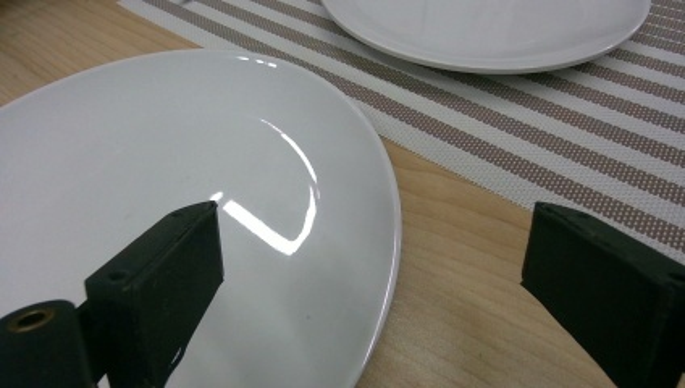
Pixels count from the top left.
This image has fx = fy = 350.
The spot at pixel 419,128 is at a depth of 18 cm.
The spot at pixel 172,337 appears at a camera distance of 7 cm.
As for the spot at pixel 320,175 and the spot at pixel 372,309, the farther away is the spot at pixel 320,175.
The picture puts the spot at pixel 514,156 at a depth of 16 cm.
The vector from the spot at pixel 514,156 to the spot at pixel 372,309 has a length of 11 cm.
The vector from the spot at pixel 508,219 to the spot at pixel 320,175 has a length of 8 cm.
